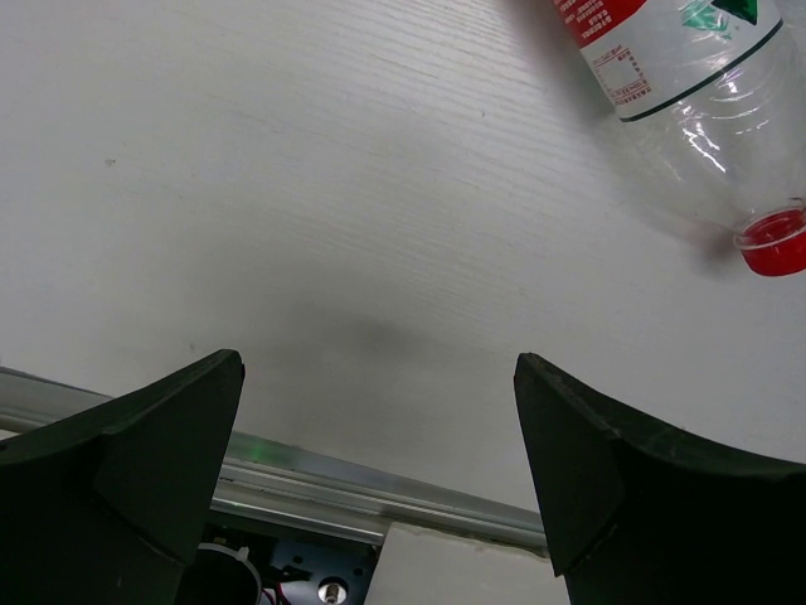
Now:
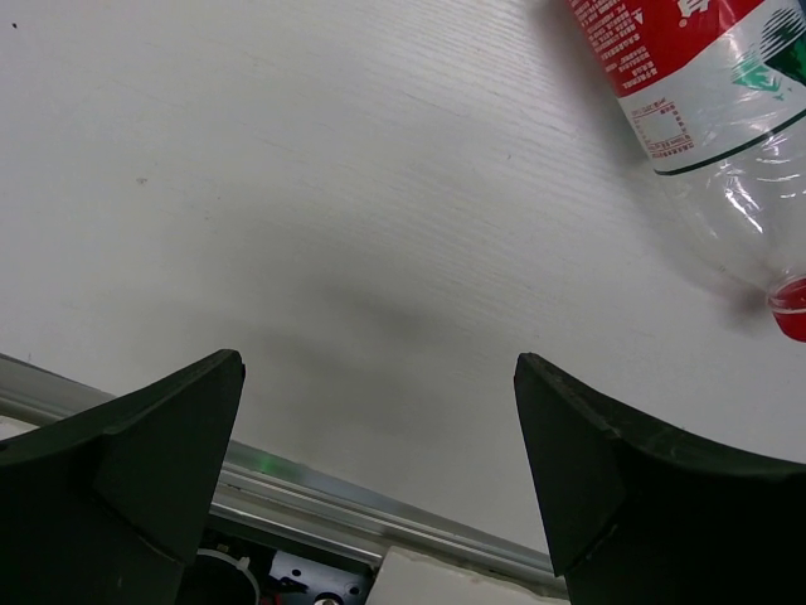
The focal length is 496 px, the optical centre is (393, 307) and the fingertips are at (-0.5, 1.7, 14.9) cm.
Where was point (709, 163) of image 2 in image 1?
[667, 105]
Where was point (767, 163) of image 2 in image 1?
[719, 101]
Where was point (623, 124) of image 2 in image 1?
[587, 75]
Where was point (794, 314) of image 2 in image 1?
[759, 249]
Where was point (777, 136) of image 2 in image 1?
[731, 72]
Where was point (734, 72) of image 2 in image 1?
[684, 14]
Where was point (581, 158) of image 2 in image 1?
[552, 112]
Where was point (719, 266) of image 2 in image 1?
[690, 211]
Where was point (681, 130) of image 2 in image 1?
[639, 75]
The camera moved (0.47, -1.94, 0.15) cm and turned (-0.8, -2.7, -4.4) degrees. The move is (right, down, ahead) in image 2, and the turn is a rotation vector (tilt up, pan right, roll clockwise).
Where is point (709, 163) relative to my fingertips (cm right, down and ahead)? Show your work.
In image 1: (667, 105)
Lens distortion: small
Without the rotation = (667, 105) rotated by (0.8, 2.7, 4.4) degrees = (716, 114)
Shift in y = 114 - 163 = -49 px
Pixels from centre = 114 - 307 = -193 px
Depth = (focal length × move down - pixels from centre × move ahead) / shift = (496 × (-1.94) - (-193) × 0.15) / (-49) = (-962.24 - (-28.95)) / (-49) = -933.29 / (-49) = 19.0 cm
Right of the camera ≈ 12.3 cm
Down from the camera ≈ -5.6 cm
Offset = (right, down, depth) - fingertips = (12.3, -5.6, 19.0) - (-0.5, 1.7, 14.9) = (12.8, -7.3, 4.1) cm
Would the fingertips close on that exact spot? no
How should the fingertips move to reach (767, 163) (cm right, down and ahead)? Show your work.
In image 1: (719, 101)
Lens distortion: small
Without the rotation = (719, 101) rotated by (0.8, 2.7, 4.4) degrees = (772, 113)
Shift in y = 113 - 163 = -50 px
Pixels from centre = 113 - 307 = -194 px
Depth = (focal length × move down - pixels from centre × move ahead) / shift = (496 × (-1.94) - (-194) × 0.15) / (-50) = (-962.24 - (-29.1)) / (-50) = -933.14 / (-50) = 18.7 cm
Right of the camera ≈ 14.3 cm
Down from the camera ≈ -5.5 cm
Offset = (right, down, depth) - fingertips = (14.3, -5.5, 18.7) - (-0.5, 1.7, 14.9) = (14.8, -7.2, 3.8) cm
Would the fingertips close on that exact spot? no
